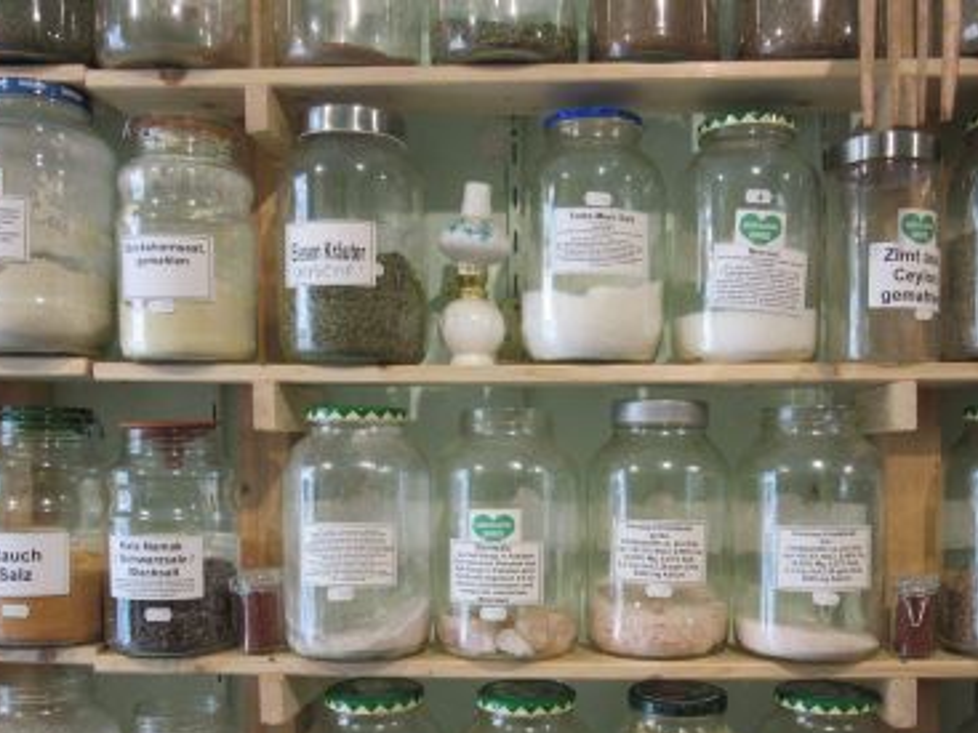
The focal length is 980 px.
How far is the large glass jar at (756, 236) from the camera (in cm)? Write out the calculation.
Edges: (746, 111), (746, 362)
Actual span: about 31.2 cm
Apparent span = 362 - 111 = 251 px
Depth = focal length * actual span / apparent span = 980 * 31.2 / 251 = 121.8 cm
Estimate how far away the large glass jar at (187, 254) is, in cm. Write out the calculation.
Edges: (187, 115), (186, 362)
Actual span: about 30.6 cm
Apparent span = sqrt((187 - 186)^2 + (362 - 115)^2) = 247 px
Depth = focal length * actual span / apparent span = 980 * 30.6 / 247 = 121.4 cm
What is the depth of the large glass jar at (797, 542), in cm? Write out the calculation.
Edges: (807, 390), (807, 661)
Actual span: about 34.7 cm
Apparent span = 661 - 390 = 271 px
Depth = focal length * actual span / apparent span = 980 * 34.7 / 271 = 125.5 cm
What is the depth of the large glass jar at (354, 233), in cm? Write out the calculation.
Edges: (350, 102), (349, 364)
Actual span: about 32.2 cm
Apparent span = sqrt((350 - 349)^2 + (364 - 102)^2) = 262 px
Depth = focal length * actual span / apparent span = 980 * 32.2 / 262 = 120.4 cm
